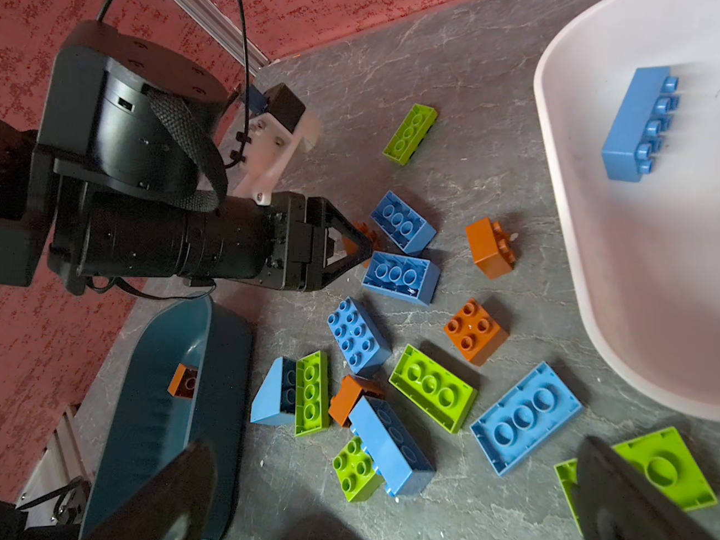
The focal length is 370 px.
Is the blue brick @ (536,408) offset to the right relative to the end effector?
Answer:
yes
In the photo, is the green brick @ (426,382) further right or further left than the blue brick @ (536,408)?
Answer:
left
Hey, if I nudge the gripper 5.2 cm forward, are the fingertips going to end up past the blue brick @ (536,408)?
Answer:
no
